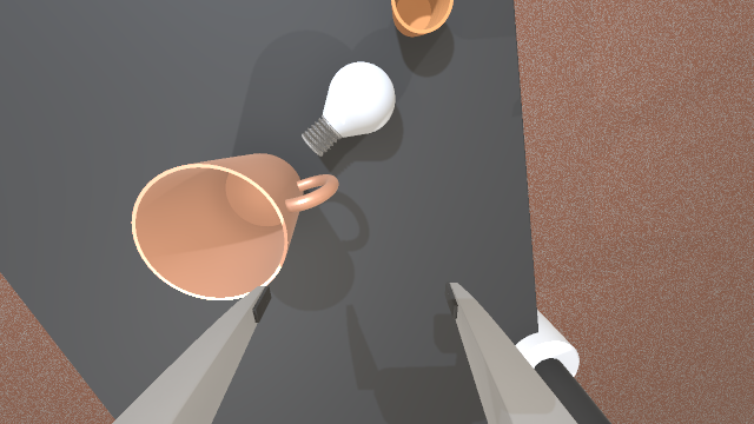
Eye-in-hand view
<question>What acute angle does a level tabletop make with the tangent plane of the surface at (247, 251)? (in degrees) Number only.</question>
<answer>86</answer>
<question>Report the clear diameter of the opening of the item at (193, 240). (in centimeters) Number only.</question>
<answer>8.9</answer>
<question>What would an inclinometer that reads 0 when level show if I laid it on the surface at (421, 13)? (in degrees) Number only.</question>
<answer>0</answer>
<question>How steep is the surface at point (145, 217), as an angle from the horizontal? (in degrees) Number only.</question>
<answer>87</answer>
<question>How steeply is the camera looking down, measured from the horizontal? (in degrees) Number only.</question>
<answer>71</answer>
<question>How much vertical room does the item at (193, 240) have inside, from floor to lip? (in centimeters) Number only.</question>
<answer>11.4</answer>
